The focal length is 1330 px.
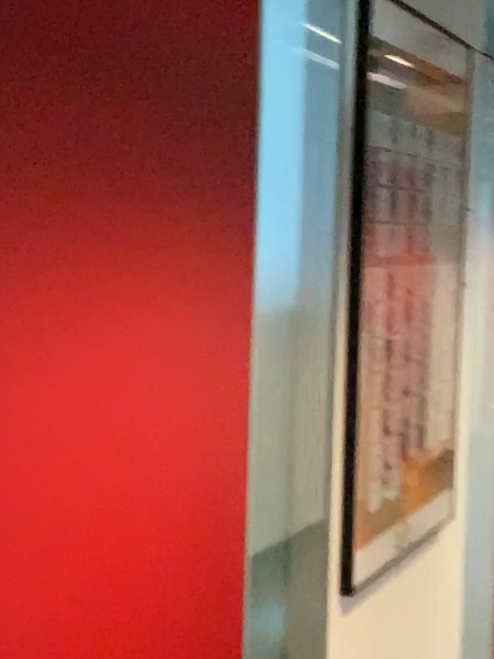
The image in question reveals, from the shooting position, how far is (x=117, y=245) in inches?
74.1

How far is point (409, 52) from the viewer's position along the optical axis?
10.3 ft

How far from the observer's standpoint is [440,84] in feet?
11.3

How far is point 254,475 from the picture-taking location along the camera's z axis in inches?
107

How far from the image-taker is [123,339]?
6.28 ft

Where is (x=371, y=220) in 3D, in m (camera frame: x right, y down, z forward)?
(0.28, -0.24, 2.94)

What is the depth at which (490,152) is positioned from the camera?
430 cm

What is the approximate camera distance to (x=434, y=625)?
3.78m

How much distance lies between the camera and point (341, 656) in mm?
2956

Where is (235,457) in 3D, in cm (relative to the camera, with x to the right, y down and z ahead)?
(-2, 22, 233)

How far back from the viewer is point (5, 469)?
1.63 m

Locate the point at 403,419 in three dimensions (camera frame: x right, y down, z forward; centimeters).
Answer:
(37, 21, 313)
